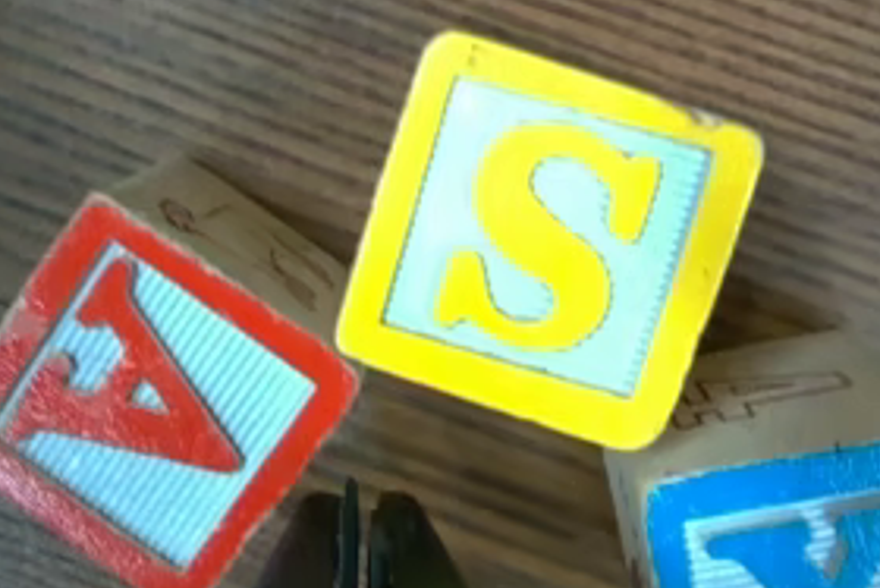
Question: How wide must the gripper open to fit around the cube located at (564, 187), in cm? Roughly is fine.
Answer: About 3cm

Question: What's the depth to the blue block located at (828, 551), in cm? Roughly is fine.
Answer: About 9cm

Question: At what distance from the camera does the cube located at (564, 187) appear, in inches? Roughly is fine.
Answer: About 3in

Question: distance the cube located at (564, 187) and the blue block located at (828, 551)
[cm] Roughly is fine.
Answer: About 4cm

